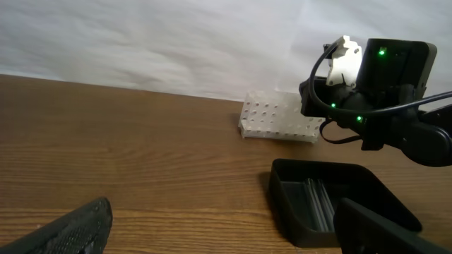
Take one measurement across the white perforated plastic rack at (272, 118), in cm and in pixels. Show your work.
Physical size ≈ 10.3 cm
Edges: (280, 138), (283, 92)
Apparent size = √((283 - 280)² + (138 - 92)²) = 46 px
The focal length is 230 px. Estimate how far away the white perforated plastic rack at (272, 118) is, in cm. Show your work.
Distance = focal length × physical size / apparent size = 230 × 10.3 / 46 = 51.5 cm
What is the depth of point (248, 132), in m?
0.501
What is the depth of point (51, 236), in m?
0.068
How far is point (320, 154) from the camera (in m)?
0.499
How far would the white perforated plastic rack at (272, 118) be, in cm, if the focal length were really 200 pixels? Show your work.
Distance = focal length × physical size / apparent size = 200 × 10.3 / 46 = 44.8 cm
